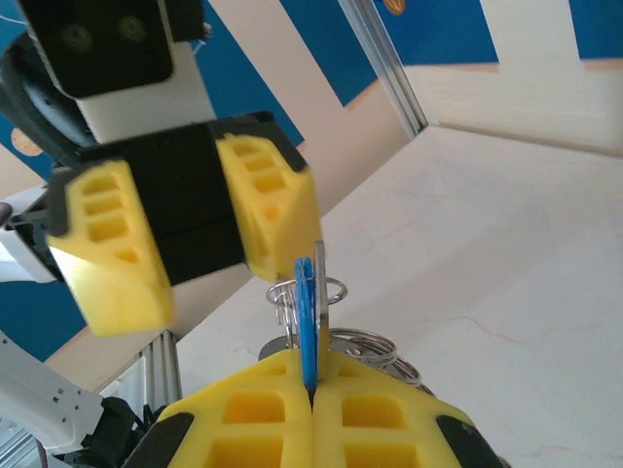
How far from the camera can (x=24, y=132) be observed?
0.719 feet

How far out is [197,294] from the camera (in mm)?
830

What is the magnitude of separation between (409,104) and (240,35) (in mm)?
382

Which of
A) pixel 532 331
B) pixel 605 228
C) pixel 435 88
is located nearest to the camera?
pixel 532 331

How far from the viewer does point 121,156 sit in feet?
0.486

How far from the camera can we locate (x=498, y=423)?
0.360 metres

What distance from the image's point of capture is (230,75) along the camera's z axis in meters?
0.704

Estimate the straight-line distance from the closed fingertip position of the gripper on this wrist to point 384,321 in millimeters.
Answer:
447

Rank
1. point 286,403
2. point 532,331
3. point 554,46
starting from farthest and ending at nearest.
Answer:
1. point 554,46
2. point 532,331
3. point 286,403

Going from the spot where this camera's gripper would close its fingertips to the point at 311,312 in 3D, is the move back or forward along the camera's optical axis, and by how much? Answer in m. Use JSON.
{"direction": "back", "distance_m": 0.024}

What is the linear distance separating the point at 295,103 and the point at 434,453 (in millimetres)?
771

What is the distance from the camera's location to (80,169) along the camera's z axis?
134 millimetres

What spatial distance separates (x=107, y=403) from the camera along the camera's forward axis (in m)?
0.505

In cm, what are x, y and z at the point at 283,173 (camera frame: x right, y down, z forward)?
(-0.9, -2.1, 13.0)

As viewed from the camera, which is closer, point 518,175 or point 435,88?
point 518,175

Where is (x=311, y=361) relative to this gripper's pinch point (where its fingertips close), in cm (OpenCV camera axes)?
(-0.1, -1.0, -2.2)

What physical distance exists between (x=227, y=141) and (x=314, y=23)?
2.252ft

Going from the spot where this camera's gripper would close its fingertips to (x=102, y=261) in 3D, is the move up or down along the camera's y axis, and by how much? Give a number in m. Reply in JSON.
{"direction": "up", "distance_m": 0.026}

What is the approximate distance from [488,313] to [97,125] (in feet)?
1.430

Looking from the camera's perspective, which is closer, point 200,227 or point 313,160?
point 200,227

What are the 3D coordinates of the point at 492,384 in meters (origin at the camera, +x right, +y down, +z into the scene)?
(0.186, 0.153, 0.387)

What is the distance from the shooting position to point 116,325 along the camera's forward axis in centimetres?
10.7

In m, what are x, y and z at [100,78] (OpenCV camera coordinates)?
(-0.076, -0.057, 0.138)

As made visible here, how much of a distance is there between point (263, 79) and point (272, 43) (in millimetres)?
66

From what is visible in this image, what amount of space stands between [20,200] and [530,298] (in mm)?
495

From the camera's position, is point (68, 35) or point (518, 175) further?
point (518, 175)

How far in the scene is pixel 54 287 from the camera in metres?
0.717
